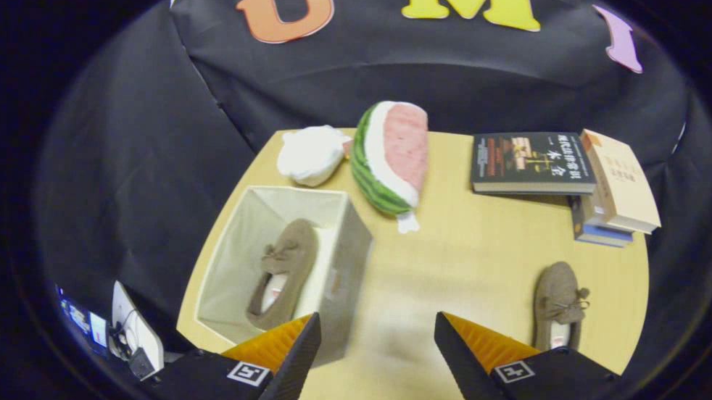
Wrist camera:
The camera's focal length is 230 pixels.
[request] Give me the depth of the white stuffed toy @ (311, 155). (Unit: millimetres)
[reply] Maybe 503 mm.
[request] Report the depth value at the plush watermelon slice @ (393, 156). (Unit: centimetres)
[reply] Approximately 40.0 cm.
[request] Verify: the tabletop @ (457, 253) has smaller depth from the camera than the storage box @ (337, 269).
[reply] no
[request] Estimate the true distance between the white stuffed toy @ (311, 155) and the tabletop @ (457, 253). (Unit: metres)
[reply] About 0.378 m.
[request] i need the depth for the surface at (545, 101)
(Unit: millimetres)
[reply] The camera is 442 mm from the surface at (545, 101).
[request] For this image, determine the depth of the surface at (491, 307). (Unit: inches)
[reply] Depth: 11.6 in.
